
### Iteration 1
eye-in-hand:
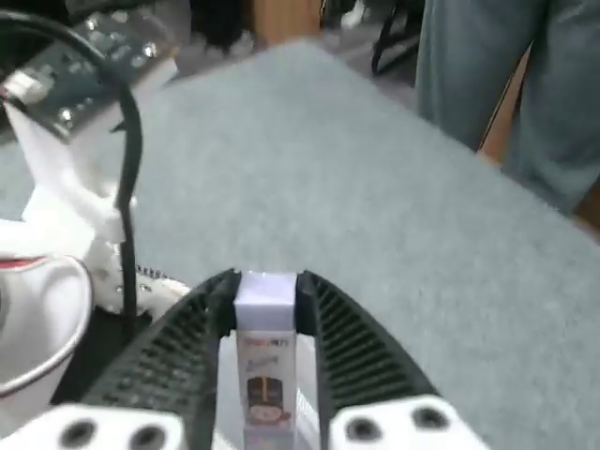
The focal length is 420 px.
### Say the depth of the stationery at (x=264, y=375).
Its depth is about 12.9 centimeters.

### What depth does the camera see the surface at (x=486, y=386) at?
It's about 36.5 centimeters away.

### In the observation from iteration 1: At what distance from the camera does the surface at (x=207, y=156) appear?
That's 54.9 centimeters.

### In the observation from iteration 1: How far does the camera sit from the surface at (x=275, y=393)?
It's 13.1 centimeters away.


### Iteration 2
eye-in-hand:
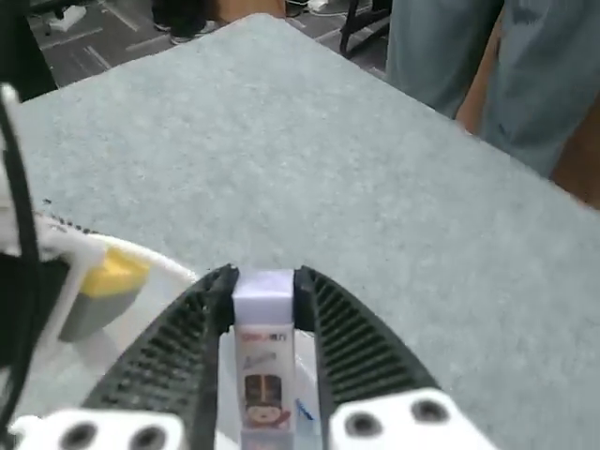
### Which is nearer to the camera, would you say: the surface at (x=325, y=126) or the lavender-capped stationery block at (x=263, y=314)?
The lavender-capped stationery block at (x=263, y=314) is nearer the lens.

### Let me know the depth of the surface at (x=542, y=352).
The depth is 35.4 centimeters.

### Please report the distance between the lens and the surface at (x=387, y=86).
The camera is 58.1 centimeters from the surface at (x=387, y=86).


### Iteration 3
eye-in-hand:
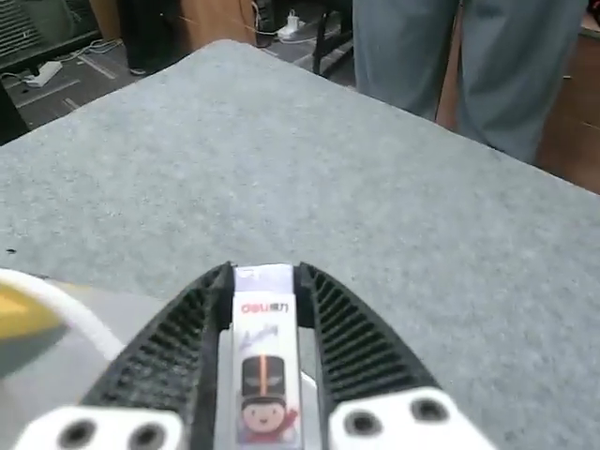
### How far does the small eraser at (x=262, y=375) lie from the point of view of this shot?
11.6 centimeters, roughly.

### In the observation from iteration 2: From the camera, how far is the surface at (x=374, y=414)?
Somewhere near 7.7 centimeters.


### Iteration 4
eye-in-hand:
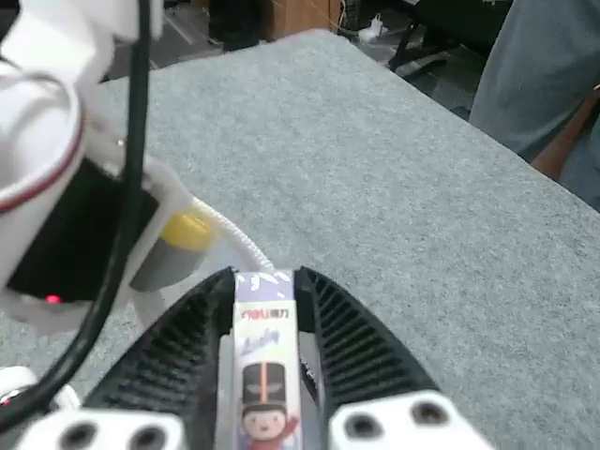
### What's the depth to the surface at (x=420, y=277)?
It's roughly 38.7 centimeters from the lens.

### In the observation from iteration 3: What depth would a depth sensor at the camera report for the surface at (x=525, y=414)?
28.9 centimeters.

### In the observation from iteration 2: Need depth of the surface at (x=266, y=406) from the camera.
13.3 centimeters from the camera.


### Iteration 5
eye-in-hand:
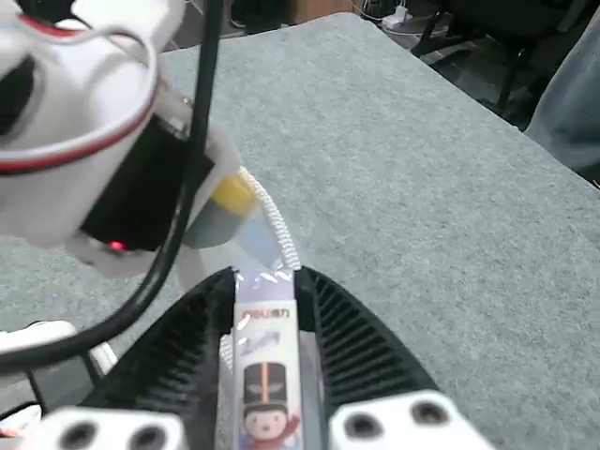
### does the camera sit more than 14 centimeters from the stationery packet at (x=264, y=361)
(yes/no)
No.

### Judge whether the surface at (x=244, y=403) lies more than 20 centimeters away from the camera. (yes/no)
No.

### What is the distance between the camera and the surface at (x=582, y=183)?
It's roughly 47.1 centimeters from the lens.

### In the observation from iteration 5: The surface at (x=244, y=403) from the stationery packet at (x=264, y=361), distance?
They're about 1.1 centimeters apart.

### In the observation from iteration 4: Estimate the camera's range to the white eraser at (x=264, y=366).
11.6 centimeters or so.


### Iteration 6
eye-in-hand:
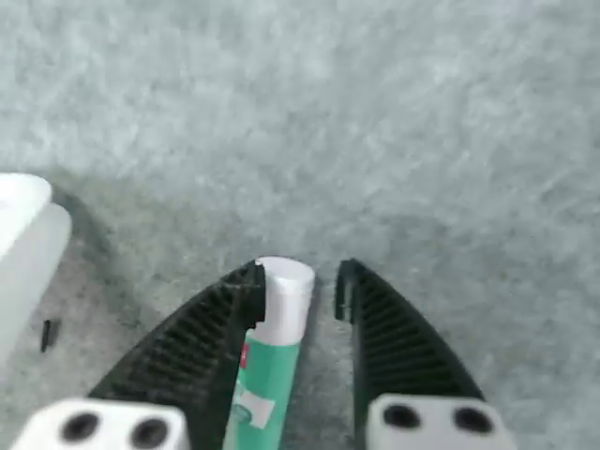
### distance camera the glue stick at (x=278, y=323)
It's about 12.9 centimeters away.

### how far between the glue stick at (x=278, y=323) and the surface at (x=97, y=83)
Best guess: 9.5 centimeters.

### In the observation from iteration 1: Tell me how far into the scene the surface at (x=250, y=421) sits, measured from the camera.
Its depth is about 13.5 centimeters.

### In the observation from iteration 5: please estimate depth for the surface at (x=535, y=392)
Estimated at 32.0 centimeters.

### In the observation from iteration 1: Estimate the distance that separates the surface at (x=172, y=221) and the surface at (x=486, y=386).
It's about 35.1 centimeters.

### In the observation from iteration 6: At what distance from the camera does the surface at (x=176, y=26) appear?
Roughly 13.0 centimeters.

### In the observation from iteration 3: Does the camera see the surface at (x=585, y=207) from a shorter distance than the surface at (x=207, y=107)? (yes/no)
Yes.

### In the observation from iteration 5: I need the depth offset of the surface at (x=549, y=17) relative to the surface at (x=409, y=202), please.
About 81.0 centimeters.

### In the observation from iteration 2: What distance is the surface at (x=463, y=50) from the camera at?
Its depth is about 67.7 centimeters.

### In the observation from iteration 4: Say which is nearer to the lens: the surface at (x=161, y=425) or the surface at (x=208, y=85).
The surface at (x=161, y=425) sits closer.

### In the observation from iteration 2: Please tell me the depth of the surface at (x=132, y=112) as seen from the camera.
Close to 53.5 centimeters.

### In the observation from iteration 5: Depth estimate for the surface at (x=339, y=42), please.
The surface at (x=339, y=42) sits about 63.8 centimeters away.

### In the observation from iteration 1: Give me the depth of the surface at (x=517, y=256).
45.2 centimeters from the camera.

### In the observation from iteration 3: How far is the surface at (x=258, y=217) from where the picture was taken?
It's about 42.9 centimeters away.

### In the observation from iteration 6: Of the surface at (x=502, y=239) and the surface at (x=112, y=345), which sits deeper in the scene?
I'd go with the surface at (x=112, y=345).

